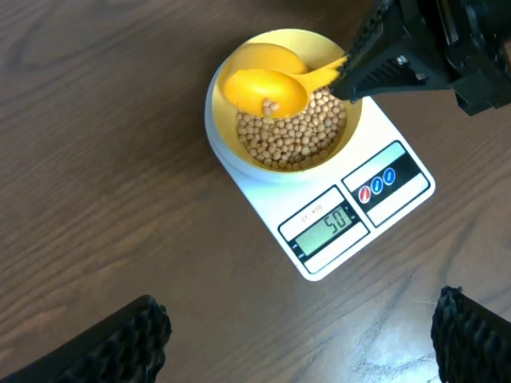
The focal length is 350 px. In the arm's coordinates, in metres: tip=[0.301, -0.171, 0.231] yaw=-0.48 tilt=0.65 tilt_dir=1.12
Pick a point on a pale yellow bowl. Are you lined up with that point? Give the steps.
Pale yellow bowl: at (313, 47)
Going straight down, the gripper lands at: (304, 277)
Error right in the picture ≈ 0.006 m
Error up in the picture ≈ 0.189 m
Picture right, in the arm's axes = (cos(yaw), sin(yaw)) = (cos(-0.48), sin(-0.48)) = (0.887, -0.462)
Picture up, in the arm's axes = (-sin(yaw), cos(yaw)) = (0.462, 0.887)
Move = error right × picture right + error up × picture up = 0.006 × (0.887, -0.462) + 0.189 × (0.462, 0.887) = (0.093, 0.165) m
Target = tip + move = (0.301, -0.171) + (0.093, 0.165) = (0.394, -0.006) m
Length of the move = √(0.093² + 0.165²) = 0.189 m
Lined up (within 0.02 m)? 0.189 ≥ 0.02, so no
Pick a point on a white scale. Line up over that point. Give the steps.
White scale: at (325, 214)
Going straight down, the gripper lands at: (304, 277)
Error right in the picture ≈ 0.019 m
Error up in the picture ≈ 0.057 m
Picture right, in the arm's axes = (cos(yaw), sin(yaw)) = (cos(-0.48), sin(-0.48)) = (0.887, -0.462)
Picture up, in the arm's axes = (-sin(yaw), cos(yaw)) = (0.462, 0.887)
Move = error right × picture right + error up × picture up = 0.019 × (0.887, -0.462) + 0.057 × (0.462, 0.887) = (0.043, 0.042) m
Target = tip + move = (0.301, -0.171) + (0.043, 0.042) = (0.344, -0.129) m
Length of the move = √(0.043² + 0.042²) = 0.060 m
Lined up before moving (within 0.02 m)? 0.060 ≥ 0.02, so no
